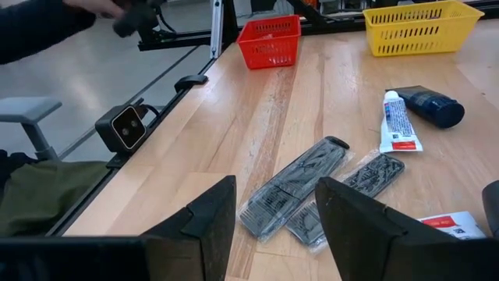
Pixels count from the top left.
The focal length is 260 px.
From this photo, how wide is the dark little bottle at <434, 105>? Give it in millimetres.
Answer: 33 millimetres
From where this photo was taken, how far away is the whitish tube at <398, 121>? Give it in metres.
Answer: 0.267 metres
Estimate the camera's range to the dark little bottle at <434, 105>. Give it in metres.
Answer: 0.269 metres
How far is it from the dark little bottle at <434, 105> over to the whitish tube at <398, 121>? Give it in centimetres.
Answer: 4.4 centimetres
